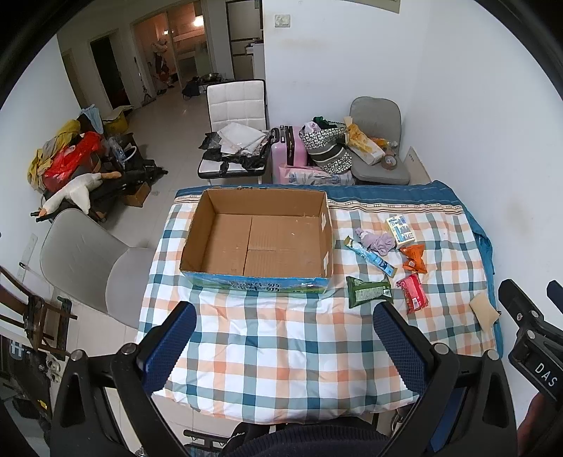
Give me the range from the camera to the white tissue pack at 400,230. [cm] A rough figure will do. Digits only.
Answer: 56
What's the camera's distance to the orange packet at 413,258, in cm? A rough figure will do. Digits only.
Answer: 52
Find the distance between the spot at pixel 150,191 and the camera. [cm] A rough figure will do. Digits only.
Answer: 173
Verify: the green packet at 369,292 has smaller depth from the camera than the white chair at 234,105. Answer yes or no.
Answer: Yes.
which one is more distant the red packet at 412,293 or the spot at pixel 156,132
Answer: spot at pixel 156,132
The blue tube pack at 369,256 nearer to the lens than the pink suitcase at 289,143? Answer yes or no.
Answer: Yes.
